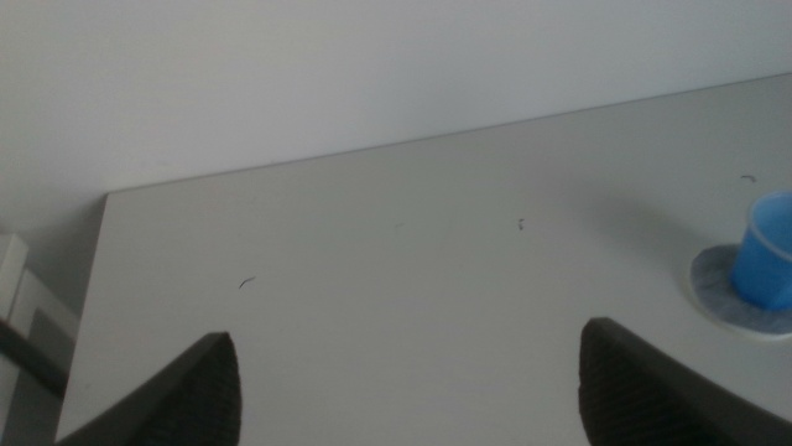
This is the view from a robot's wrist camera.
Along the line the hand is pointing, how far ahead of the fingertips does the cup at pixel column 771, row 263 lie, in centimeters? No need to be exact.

Roughly 27 cm

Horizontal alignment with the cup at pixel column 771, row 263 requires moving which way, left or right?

Right

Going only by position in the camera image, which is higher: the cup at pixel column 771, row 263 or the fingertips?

The cup at pixel column 771, row 263

